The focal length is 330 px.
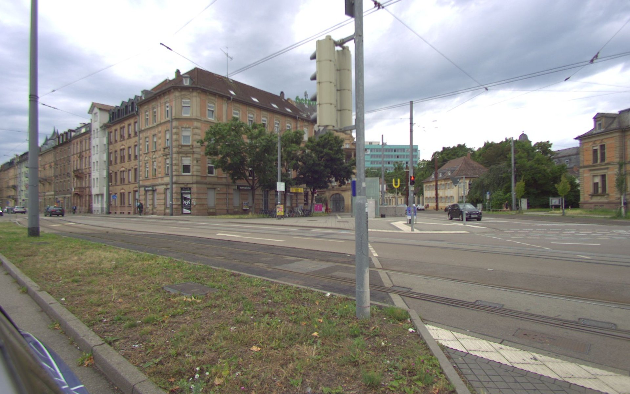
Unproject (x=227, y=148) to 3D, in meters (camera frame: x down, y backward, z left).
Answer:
(-4.56, -32.69, 8.24)

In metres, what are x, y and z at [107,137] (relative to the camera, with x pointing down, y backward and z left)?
(-9.11, -52.40, 32.41)

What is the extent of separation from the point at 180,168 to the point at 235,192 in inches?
315

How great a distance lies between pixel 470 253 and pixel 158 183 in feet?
133

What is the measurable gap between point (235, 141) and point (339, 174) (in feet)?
64.1

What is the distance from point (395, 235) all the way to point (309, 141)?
33137 millimetres

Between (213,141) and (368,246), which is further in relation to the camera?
(213,141)

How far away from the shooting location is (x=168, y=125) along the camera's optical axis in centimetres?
4077

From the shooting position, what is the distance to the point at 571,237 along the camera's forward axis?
45.0 ft

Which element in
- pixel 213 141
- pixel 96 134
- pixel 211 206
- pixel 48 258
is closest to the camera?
pixel 48 258

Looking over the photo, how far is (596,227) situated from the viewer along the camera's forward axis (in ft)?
61.7

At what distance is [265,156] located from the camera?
36.8 meters

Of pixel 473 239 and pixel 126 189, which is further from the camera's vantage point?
pixel 126 189

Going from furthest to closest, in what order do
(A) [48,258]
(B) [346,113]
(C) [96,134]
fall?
1. (C) [96,134]
2. (A) [48,258]
3. (B) [346,113]

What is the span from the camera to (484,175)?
67174 mm

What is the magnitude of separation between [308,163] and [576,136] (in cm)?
4060

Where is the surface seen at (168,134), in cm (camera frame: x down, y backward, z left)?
(-740, -4073, 1758)

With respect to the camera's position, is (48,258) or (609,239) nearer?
(48,258)

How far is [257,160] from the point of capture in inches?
1389

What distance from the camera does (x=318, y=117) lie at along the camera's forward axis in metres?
4.03

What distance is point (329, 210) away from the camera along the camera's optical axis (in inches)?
2431

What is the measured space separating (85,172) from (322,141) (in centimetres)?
4694

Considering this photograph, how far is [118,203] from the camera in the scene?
51.0 metres
